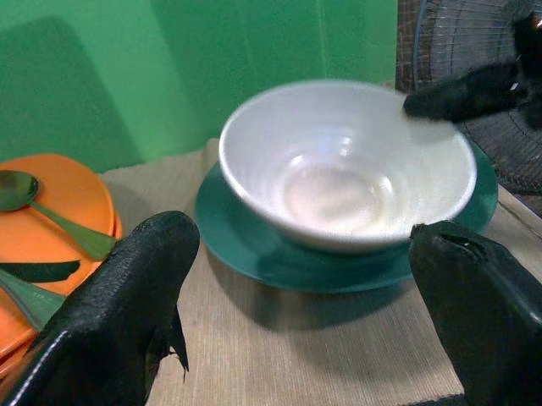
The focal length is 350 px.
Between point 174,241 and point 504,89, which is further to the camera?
point 504,89

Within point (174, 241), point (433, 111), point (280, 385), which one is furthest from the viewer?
point (433, 111)

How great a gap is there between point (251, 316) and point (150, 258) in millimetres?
163

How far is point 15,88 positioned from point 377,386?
438mm

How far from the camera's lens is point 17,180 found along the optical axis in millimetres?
301

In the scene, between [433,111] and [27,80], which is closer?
[433,111]

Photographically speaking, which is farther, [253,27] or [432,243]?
[253,27]

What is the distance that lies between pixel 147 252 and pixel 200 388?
15.4 cm

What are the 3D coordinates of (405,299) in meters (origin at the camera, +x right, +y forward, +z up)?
(0.080, 0.209, -0.058)

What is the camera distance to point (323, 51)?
14.93 inches

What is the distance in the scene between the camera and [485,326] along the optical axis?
6.7 centimetres

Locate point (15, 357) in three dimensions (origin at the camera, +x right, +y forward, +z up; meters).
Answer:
(-0.135, 0.180, -0.080)

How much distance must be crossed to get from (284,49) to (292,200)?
0.197 meters

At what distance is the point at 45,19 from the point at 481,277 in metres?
0.420

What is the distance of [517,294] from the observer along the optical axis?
0.061m

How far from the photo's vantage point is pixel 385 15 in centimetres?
36.3

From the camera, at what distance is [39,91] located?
37.1 centimetres

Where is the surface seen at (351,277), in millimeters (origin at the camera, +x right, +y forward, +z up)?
(46, 203, -43)

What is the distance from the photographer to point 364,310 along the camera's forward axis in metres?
0.209

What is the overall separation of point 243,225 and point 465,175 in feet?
0.496

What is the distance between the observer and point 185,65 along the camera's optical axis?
37.3 centimetres

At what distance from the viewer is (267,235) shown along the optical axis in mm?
254

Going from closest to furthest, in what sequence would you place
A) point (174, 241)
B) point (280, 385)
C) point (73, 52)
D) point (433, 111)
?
point (174, 241) → point (280, 385) → point (433, 111) → point (73, 52)
